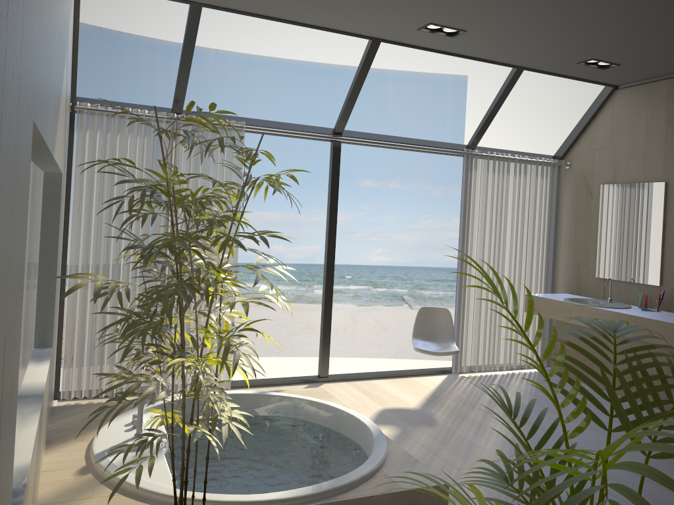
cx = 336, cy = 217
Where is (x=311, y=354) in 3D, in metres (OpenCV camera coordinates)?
(-0.69, 3.66, 15.53)

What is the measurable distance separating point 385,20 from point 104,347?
3.00m

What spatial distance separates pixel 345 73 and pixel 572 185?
35.0 ft

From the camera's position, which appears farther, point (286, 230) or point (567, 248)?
point (286, 230)

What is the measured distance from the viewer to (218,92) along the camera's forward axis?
14797 millimetres

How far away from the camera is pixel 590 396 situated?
52.8 inches

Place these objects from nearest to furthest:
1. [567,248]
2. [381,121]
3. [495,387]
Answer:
[495,387] → [567,248] → [381,121]

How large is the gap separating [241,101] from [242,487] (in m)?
13.0

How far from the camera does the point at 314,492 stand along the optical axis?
8.56ft

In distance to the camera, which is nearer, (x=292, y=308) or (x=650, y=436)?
(x=650, y=436)

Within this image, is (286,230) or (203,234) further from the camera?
(286,230)

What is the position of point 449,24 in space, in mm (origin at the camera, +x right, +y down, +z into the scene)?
(769, -1315, 3968)

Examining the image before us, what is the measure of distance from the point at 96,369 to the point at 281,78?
12.1 m

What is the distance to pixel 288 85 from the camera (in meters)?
15.3

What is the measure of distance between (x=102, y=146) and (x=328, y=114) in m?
11.8

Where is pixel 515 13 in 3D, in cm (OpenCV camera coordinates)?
(113, -130, 370)

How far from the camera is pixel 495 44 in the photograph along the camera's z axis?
14.2ft

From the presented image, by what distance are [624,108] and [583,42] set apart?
140 centimetres

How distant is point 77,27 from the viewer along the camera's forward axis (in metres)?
3.73

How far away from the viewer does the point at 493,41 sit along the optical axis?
14.0 ft

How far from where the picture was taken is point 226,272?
2017mm

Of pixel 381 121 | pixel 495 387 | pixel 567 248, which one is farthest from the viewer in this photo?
pixel 381 121

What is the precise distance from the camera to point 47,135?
172 centimetres
